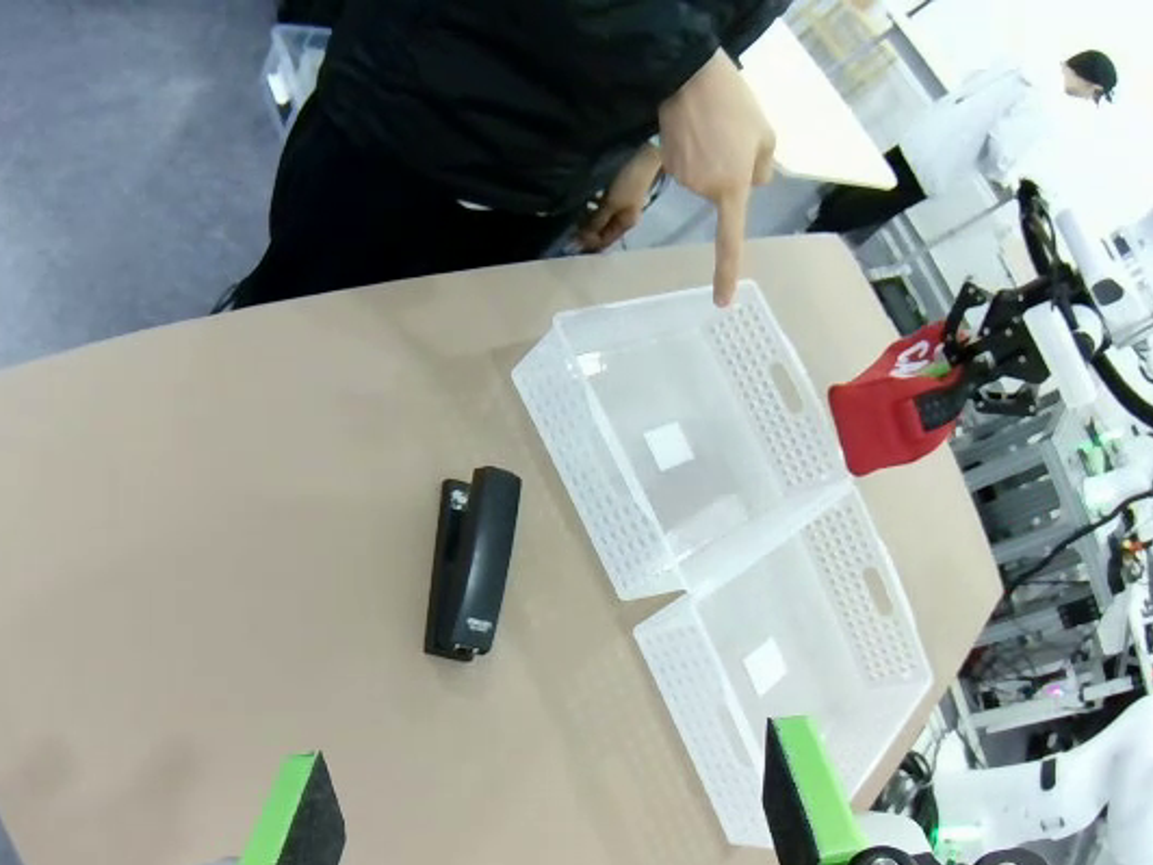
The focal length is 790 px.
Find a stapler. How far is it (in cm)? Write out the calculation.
Position in the image: (471, 560)
Edges: (461, 659), (483, 467)
Span in the image = √((483 - 461)² + (659 - 467)²) = 193 px
Physical span ≈ 11.7 cm
Depth = focal length · physical span / span in the image = 790 · 11.7 / 193 = 47.9 cm
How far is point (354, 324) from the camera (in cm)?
52.3
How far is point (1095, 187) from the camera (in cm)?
246.4
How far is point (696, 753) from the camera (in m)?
0.560
